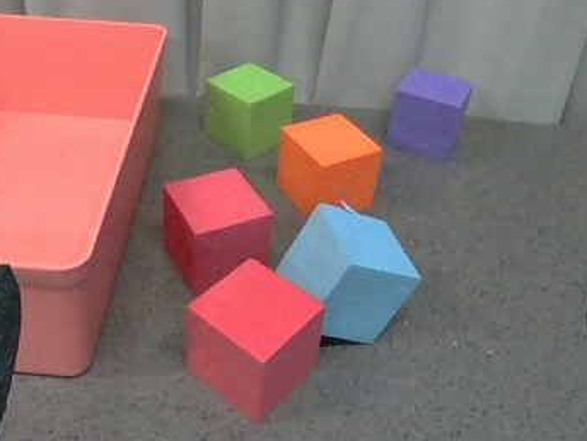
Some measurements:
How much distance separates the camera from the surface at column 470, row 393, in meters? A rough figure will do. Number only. 0.45
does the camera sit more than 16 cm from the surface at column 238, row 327 yes
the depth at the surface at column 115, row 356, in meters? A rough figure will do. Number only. 0.44
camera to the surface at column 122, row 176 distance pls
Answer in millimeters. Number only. 442
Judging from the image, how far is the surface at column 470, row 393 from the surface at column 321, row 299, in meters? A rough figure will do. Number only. 0.11
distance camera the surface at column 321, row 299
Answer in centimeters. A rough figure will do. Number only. 43
